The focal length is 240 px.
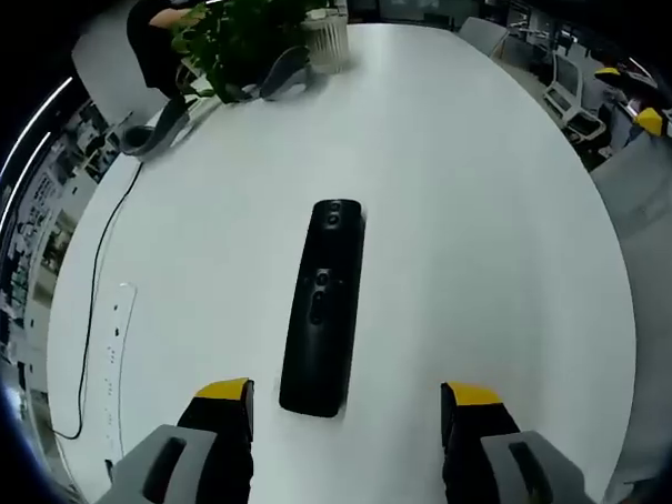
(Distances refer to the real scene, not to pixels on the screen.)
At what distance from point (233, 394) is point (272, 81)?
37.9 centimetres

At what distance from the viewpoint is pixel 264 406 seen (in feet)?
0.430

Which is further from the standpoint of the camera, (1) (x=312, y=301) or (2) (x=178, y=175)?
(2) (x=178, y=175)

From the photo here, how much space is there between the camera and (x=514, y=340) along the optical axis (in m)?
0.122

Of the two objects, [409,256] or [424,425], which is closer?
[424,425]

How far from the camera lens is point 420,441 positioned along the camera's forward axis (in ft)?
0.347

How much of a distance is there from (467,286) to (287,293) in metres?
0.130

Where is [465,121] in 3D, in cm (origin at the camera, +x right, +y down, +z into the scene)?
(16.4, -17.3, 23.6)

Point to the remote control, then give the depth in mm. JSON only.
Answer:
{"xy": [324, 309], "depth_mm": 145}

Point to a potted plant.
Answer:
(260, 26)

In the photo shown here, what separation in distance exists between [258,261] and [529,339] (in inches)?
8.68

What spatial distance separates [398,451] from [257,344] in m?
0.122

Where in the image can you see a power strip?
(113, 348)

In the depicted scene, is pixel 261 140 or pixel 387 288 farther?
pixel 261 140

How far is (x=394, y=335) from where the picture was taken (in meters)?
0.142

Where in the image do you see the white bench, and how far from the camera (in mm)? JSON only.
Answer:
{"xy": [482, 204], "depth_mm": 176}

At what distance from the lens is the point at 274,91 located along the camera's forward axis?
29.9cm

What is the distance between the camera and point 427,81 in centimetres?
30.2

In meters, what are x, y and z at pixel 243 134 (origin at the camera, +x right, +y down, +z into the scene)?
(-0.131, -0.166, 0.284)

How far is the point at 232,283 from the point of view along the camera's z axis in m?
0.178

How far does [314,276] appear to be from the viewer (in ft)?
0.513
